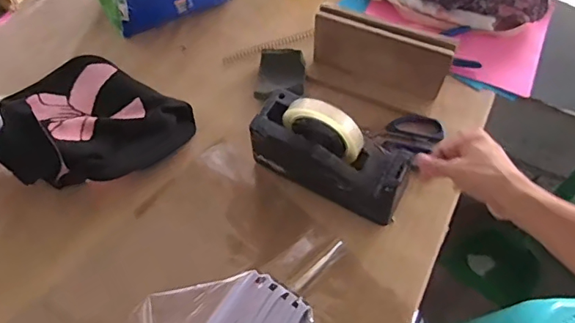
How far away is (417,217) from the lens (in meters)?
0.674

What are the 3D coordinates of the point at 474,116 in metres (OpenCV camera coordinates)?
(0.279, -0.072, 0.752)

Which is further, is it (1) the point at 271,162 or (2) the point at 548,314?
(2) the point at 548,314

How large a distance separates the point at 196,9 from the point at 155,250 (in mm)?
407

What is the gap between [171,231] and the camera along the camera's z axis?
2.364 feet

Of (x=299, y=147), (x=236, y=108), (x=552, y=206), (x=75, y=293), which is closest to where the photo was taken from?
(x=552, y=206)

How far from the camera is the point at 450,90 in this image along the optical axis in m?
0.784

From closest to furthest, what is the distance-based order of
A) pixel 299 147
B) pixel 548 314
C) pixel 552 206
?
pixel 552 206 < pixel 299 147 < pixel 548 314

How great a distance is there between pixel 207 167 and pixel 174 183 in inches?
2.17

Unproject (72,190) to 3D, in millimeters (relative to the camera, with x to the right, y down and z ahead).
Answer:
(-315, 41, 703)

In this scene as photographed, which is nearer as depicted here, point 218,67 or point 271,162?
point 271,162

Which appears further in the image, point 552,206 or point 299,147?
point 299,147

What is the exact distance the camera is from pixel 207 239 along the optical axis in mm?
723

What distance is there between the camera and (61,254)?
687 millimetres

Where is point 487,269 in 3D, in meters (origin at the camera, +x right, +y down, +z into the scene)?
(0.614, 0.325, 1.609)

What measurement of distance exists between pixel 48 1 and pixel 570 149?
128.4 cm

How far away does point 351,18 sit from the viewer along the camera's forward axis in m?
0.690

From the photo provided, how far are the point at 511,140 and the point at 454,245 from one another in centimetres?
42.8

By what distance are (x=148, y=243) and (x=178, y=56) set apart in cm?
32.1

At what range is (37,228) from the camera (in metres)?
0.685

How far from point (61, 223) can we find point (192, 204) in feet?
0.618

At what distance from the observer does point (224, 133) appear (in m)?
0.744

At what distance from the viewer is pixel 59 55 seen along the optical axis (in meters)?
0.815
